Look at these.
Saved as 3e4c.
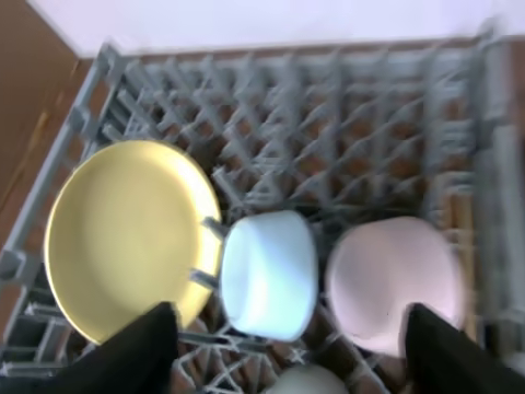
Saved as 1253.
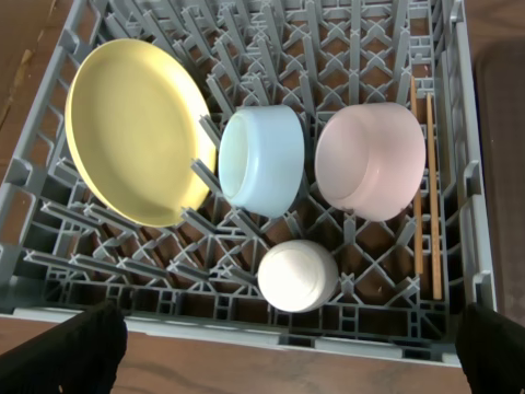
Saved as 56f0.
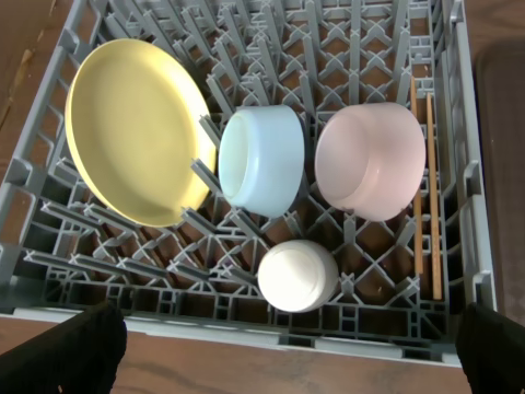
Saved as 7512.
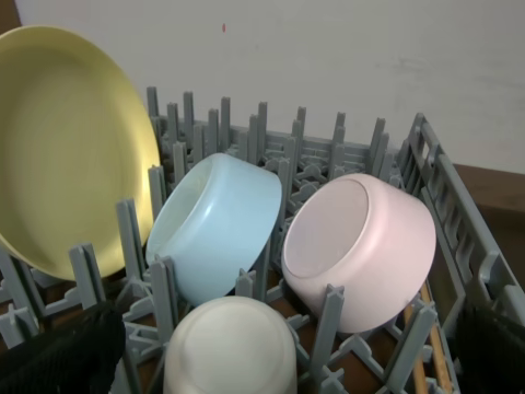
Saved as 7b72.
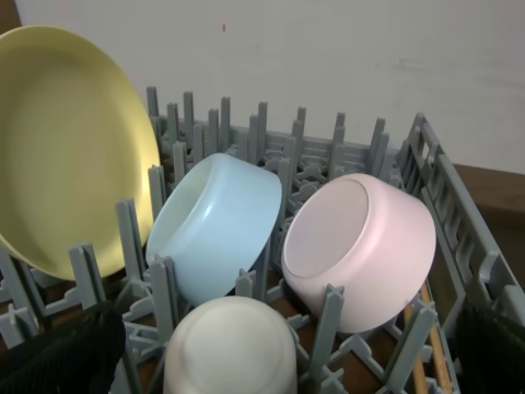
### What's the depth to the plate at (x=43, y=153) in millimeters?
264 millimeters.

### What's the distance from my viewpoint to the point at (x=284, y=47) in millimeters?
537 millimeters.

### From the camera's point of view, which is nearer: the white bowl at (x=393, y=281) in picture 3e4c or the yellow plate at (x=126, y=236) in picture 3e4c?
The white bowl.

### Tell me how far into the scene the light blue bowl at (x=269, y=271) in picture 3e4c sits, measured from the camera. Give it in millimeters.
276 millimeters.

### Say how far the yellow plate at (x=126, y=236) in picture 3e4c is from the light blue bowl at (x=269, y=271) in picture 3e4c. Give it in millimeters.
141 millimeters.

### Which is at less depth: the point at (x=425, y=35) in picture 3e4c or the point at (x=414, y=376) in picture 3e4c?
The point at (x=414, y=376) in picture 3e4c.

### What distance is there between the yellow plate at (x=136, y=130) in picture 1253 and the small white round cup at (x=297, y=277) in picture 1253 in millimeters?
220 millimeters.

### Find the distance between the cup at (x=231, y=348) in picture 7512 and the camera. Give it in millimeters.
154 millimeters.

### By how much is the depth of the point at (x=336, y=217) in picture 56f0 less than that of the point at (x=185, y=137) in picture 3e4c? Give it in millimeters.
98 millimeters.

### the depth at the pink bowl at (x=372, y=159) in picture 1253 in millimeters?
290 millimeters.

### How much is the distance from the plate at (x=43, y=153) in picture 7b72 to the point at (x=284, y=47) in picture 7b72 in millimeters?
387 millimeters.

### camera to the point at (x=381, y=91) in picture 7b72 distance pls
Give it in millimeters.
538 millimeters.

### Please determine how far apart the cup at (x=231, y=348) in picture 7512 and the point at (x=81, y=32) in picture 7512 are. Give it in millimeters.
620 millimeters.

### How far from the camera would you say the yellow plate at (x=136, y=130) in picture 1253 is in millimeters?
368 millimeters.

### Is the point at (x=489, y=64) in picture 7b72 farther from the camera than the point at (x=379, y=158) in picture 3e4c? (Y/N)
Y.

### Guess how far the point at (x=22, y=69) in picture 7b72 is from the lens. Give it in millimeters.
244 millimeters.

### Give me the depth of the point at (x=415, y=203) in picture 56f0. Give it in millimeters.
368 millimeters.

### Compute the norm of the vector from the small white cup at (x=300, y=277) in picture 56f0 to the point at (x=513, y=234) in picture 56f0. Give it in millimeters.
241 millimeters.

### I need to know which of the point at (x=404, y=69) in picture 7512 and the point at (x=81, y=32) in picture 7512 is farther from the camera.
The point at (x=81, y=32) in picture 7512.

